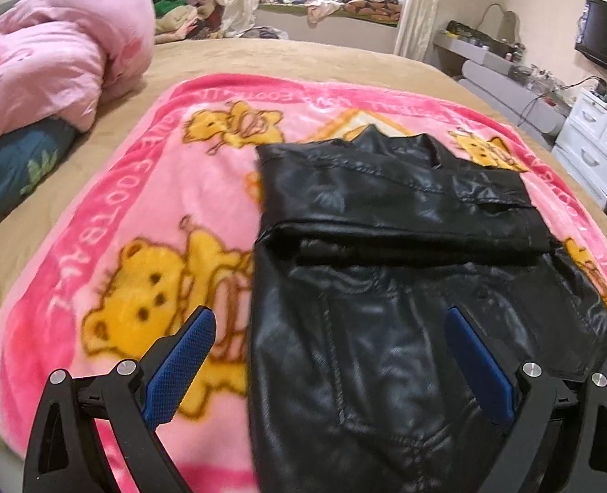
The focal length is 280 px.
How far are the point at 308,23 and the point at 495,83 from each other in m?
1.802

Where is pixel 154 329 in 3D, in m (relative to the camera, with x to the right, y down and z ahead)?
(-0.128, 0.072, 0.210)

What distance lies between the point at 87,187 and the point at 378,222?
0.439m

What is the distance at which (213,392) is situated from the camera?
0.186m

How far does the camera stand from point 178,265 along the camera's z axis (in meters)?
0.263

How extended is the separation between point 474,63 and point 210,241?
8.235 ft

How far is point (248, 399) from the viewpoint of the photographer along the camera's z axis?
0.565 ft

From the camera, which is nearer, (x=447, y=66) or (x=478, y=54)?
(x=478, y=54)

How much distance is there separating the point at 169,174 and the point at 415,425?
42.0 cm

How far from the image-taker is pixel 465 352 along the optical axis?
84 millimetres

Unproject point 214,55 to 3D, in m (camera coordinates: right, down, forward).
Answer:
(-0.425, -0.850, 1.014)

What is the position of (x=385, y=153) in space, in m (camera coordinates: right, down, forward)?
(0.128, -0.146, 0.412)

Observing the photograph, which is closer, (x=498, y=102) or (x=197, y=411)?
(x=197, y=411)

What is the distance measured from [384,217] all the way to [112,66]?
0.747 metres

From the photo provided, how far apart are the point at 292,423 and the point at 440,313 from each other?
0.530 feet

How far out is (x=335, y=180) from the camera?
315mm

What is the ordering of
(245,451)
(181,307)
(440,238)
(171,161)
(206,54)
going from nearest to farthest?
(245,451) → (181,307) → (440,238) → (171,161) → (206,54)

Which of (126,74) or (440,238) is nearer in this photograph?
(440,238)

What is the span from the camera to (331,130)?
1.660 feet

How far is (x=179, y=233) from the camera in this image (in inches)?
11.52

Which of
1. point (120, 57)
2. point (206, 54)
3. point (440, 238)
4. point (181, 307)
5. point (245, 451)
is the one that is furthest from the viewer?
point (206, 54)

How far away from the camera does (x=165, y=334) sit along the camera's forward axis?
0.691 ft

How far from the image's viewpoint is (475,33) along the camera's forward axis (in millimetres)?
1835
